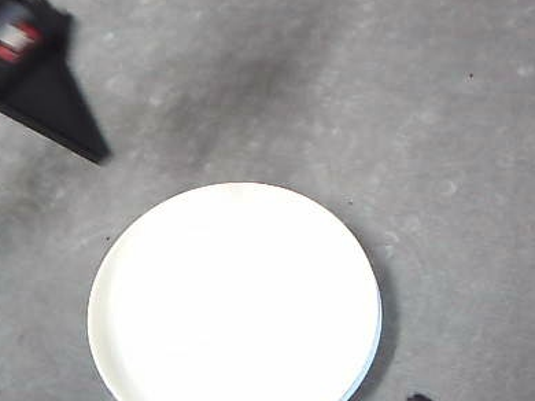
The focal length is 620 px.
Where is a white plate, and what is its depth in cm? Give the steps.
Location: (235, 316)
Opposite edges: (104, 382), (363, 252)
Span in pixels = sqrt((363 - 104)^2 + (382 - 252)^2) = 290 px
True span ≈ 20.3 cm
Depth = focal length * true span / span in pixels = 620 * 20.3 / 290 = 43.4 cm
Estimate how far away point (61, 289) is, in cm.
51.2
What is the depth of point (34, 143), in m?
0.62
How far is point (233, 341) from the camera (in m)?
0.45
